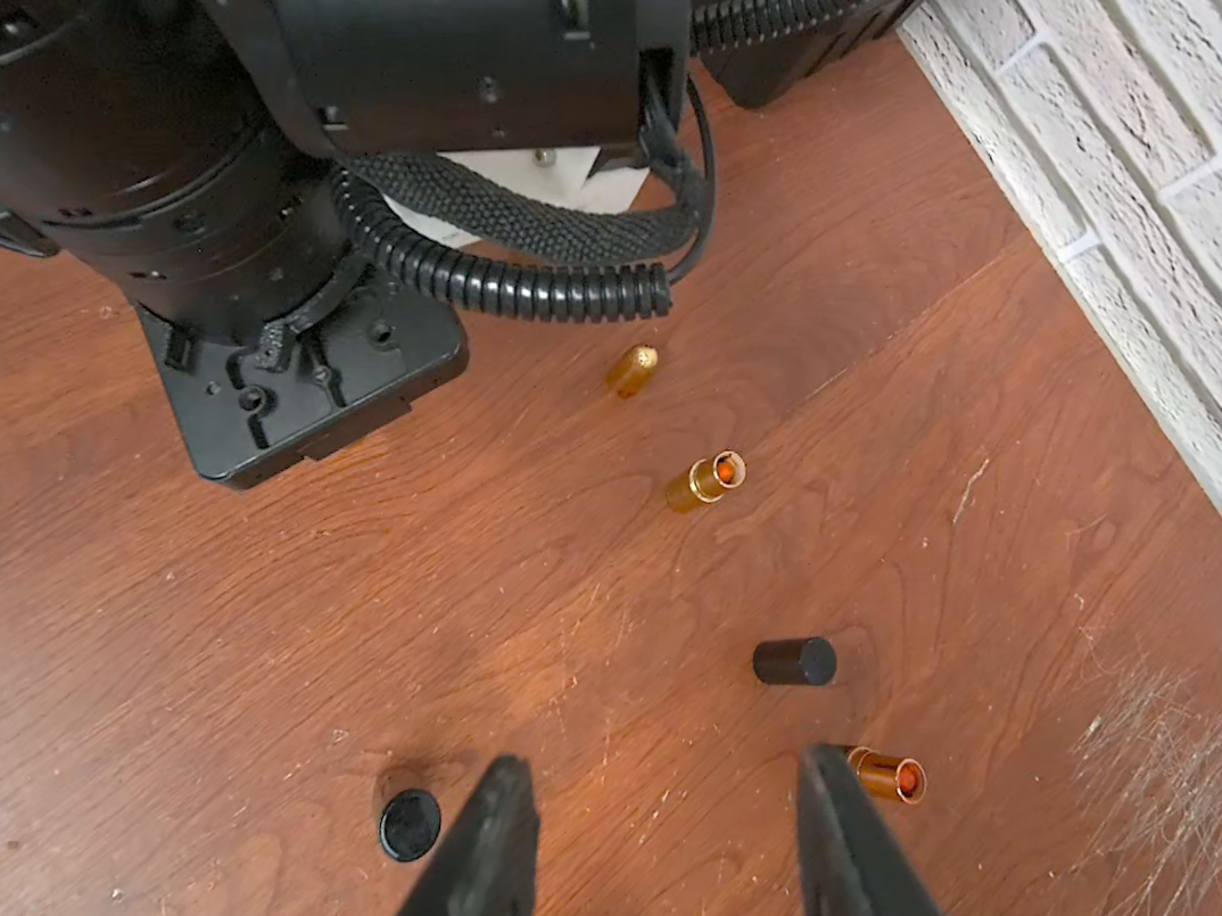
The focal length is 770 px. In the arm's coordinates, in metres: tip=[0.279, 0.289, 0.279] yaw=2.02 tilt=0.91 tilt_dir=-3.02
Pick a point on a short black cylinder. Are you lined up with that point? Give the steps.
Short black cylinder: pixel (792, 661)
Going straight down, the gripper lands at: (440, 725)
Offset right in the image ~ 0.150 m
Offset up in the image ~ 0.026 m
Image right, in the arm's axes = (cos(yaw), sin(yaw)) = (cos(2.02), sin(2.02)) = (-0.434, 0.901)
Image up, in the arm's axes = (-sin(yaw), cos(yaw)) = (-0.901, -0.434)
Move = offset right * image right + offset up * image up = 0.150 * (-0.434, 0.901) + 0.026 * (-0.901, -0.434) = (-0.089, 0.124) m
New position = tip + move = (0.279, 0.289) + (-0.089, 0.124) = (0.190, 0.413) m
Distance to move = sqrt((-0.089)**2 + 0.124**2) = 0.153 m
Lined up (within 0.02 m)? 0.153 >= 0.02, so no
